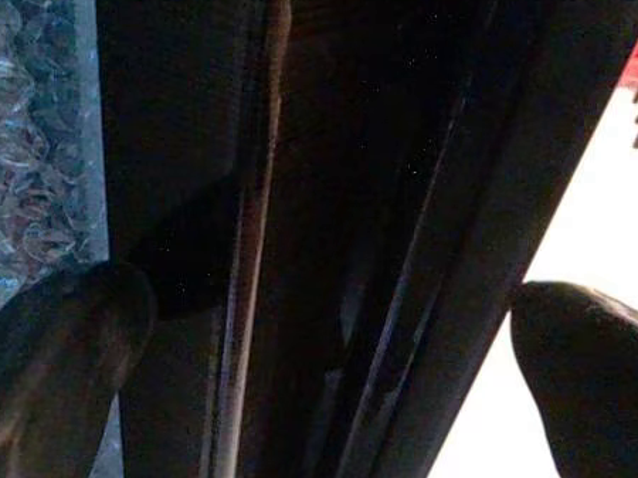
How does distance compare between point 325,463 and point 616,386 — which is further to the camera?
point 325,463

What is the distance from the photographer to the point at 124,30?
0.076 m

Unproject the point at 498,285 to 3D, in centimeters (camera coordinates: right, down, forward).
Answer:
(3.4, 0.9, 11.2)

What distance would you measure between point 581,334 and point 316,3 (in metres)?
0.059

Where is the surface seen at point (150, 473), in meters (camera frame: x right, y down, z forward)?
(-0.039, 0.054, 0.131)

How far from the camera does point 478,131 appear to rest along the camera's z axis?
98 mm

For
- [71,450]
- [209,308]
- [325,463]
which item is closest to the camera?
[71,450]

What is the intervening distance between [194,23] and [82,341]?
0.044 m

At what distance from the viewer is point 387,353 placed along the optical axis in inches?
4.95

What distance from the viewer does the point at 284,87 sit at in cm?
8.0

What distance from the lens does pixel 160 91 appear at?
80 mm

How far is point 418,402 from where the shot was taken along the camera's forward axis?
13.4cm

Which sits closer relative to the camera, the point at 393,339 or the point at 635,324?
the point at 635,324

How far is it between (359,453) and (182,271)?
7.5cm

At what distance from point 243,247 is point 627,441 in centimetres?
6.0

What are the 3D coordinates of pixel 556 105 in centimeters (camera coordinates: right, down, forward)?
(3.7, -2.1, 9.4)

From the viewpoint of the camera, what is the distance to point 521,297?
10.6 cm

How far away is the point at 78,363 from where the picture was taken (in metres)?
0.069

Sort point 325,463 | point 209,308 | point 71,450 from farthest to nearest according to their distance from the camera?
1. point 325,463
2. point 209,308
3. point 71,450

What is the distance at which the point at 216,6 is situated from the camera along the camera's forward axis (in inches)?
2.87
